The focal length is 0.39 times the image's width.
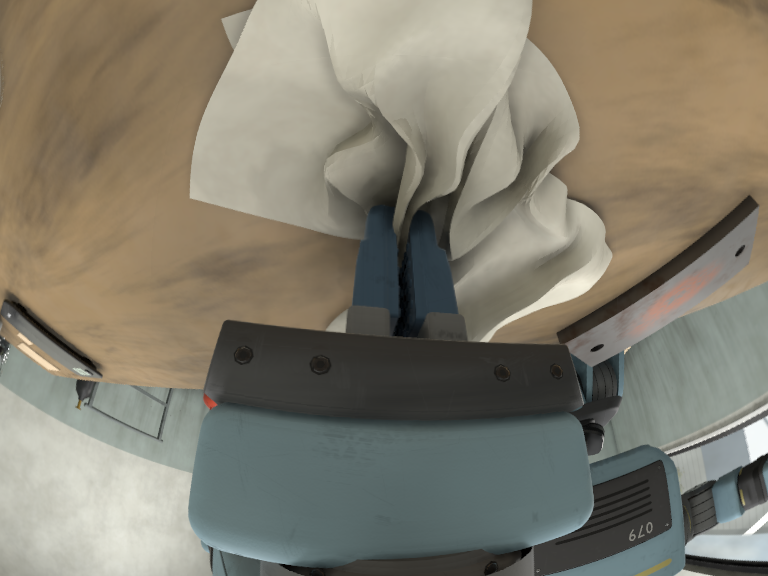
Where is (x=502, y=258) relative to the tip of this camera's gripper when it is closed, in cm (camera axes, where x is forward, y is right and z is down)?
(1.1, 5.5, 0.6)

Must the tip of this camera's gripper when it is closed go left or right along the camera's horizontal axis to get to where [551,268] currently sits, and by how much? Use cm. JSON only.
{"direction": "right", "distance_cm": 8.1}

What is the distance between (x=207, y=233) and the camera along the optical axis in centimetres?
13.0

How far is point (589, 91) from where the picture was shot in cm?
7.4

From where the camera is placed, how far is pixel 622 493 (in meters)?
0.312

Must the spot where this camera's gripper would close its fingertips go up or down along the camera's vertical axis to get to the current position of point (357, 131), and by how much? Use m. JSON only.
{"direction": "up", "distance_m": 0.033}

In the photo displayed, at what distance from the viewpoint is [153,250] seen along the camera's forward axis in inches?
5.39

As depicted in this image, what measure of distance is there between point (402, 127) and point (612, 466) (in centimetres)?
62.4

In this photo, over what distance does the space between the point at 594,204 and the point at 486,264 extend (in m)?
0.064

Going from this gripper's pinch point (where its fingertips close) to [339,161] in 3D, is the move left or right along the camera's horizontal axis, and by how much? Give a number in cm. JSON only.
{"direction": "left", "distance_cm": 1.8}

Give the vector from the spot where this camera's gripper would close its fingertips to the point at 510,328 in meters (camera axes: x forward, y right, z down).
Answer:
(0.069, 0.086, 0.049)

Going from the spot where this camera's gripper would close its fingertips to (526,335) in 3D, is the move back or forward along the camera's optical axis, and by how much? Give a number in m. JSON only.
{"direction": "forward", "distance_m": 0.077}

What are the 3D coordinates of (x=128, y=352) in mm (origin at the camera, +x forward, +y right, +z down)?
(258, -307, 77)

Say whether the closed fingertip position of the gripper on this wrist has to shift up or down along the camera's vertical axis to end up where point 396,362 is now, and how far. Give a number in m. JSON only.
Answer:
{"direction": "down", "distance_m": 0.037}

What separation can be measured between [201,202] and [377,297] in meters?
0.098

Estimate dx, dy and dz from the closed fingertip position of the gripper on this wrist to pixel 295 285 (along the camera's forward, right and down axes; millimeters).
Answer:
(32, -54, 19)

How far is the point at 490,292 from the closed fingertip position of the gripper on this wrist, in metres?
0.061

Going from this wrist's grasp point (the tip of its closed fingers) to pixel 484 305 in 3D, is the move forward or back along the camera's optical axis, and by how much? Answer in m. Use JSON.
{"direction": "forward", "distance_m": 0.022}

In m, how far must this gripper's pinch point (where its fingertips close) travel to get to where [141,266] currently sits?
0.162

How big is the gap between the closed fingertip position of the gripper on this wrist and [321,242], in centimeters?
3.5
